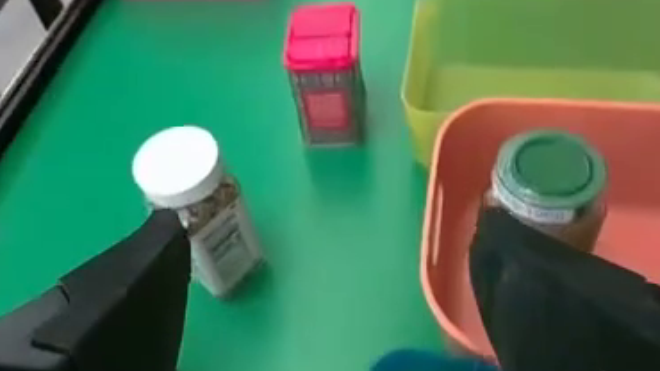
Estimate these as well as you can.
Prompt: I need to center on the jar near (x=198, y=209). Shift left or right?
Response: Left, that's it.

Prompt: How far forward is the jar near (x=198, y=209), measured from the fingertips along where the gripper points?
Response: Approx. 176 millimetres.

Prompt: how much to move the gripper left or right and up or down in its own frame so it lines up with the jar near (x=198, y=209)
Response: Move 50 millimetres left and 83 millimetres down.

